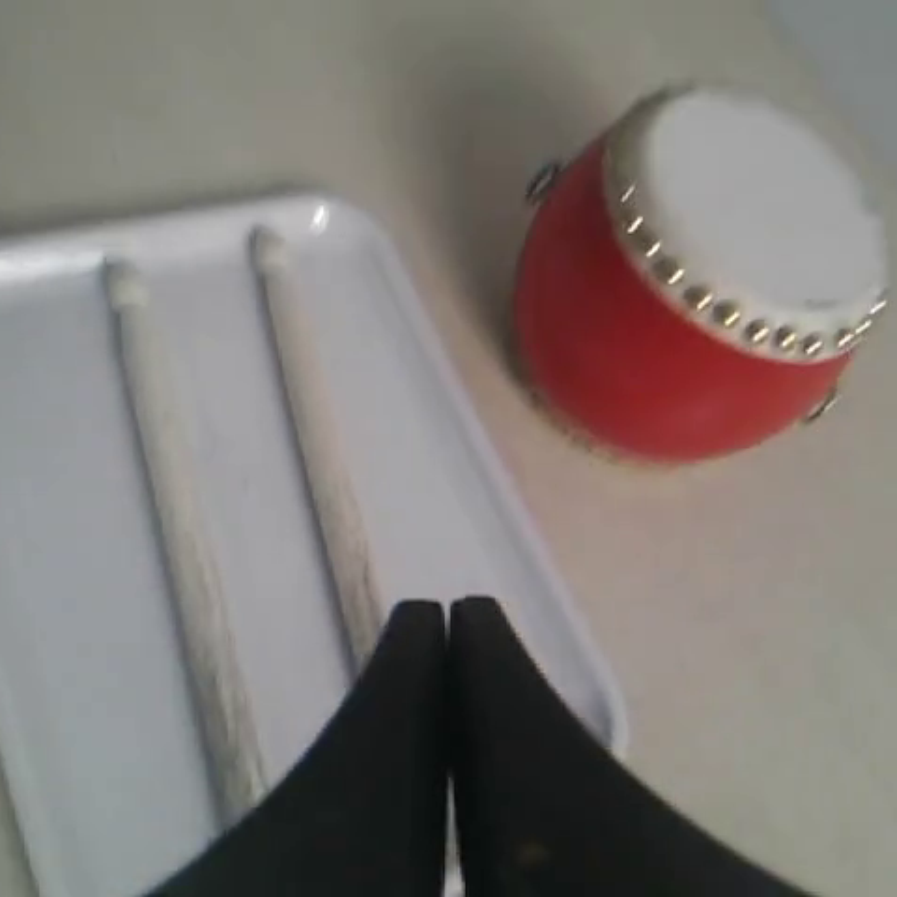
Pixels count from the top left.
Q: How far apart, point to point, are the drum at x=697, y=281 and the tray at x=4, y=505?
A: 24.0 centimeters.
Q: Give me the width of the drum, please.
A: 13.2 centimeters.
